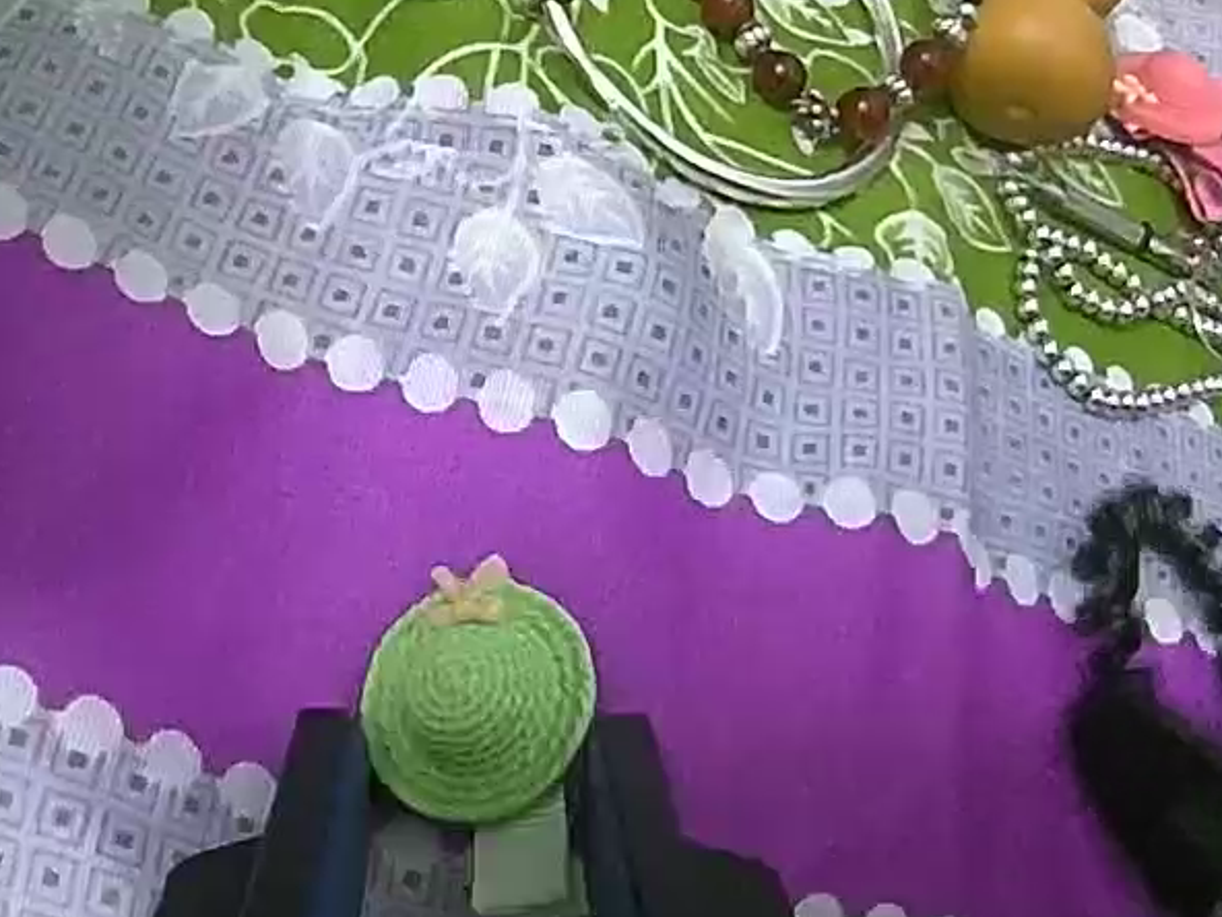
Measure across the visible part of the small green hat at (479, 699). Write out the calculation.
Actual size ≈ 2.5 cm
Edges: (400, 801), (556, 603)
Size in pixels = √((556 − 400)² + (801 − 603)²) = 252 px
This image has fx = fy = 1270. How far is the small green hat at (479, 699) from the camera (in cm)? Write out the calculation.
Distance from the camera = focal length × actual size / size in pixels = 1270 × 2.5 / 252 = 12.6 cm
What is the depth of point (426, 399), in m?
0.14
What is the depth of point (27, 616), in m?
0.12
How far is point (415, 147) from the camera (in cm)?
15.2
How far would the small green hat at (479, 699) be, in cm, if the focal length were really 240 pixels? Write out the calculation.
Distance from the camera = focal length × actual size / size in pixels = 240 × 2.5 / 252 = 2.4 cm
